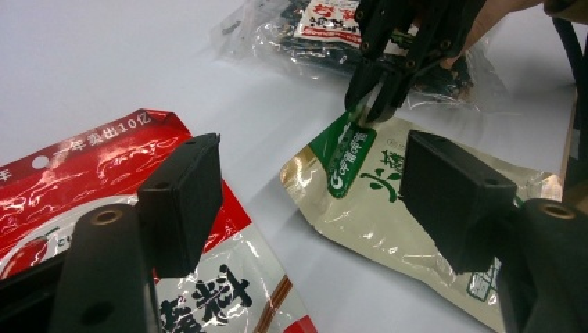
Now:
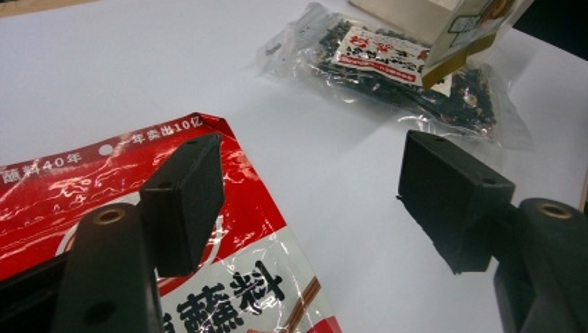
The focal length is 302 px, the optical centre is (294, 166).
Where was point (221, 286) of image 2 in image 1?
[182, 299]
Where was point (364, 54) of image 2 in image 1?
[329, 24]
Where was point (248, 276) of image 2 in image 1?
[213, 283]
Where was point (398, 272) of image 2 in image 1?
[375, 259]
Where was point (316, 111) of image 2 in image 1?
[281, 92]
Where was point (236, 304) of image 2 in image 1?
[199, 317]
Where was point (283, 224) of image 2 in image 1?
[248, 221]
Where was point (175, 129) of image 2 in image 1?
[120, 130]
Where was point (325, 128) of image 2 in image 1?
[291, 110]
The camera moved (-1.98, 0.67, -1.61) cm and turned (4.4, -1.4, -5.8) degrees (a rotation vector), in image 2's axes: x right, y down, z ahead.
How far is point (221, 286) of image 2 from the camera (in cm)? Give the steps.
Same point in image 1: (182, 299)
Lens distortion: small
Corrected for the turn = (182, 299) rotated by (-4.4, 1.4, 5.8) degrees = (172, 314)
Parallax in x = 172 - 221 = -49 px
Pixels from centre = 172 - 294 = -122 px
Depth = (focal length * move right - pixels from centre * move ahead) / parallax = (302 * (-1.98) - (-122) * (-1.61)) / (-49) = (-597.96 - 196.42) / (-49) = -794.38 / (-49) = 16.2 cm
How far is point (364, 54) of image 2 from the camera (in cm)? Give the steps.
Same point in image 1: (329, 24)
Lens distortion: small
Corrected for the turn = (329, 24) rotated by (-4.4, 1.4, 5.8) degrees = (348, 55)
Parallax in x = 348 - 364 = -16 px
Pixels from centre = 348 - 294 = 54 px
Depth = (focal length * move right - pixels from centre * move ahead) / parallax = (302 * (-1.98) - 54 * (-1.61)) / (-16) = (-597.96 - (-86.94)) / (-16) = -511.02 / (-16) = 31.9 cm
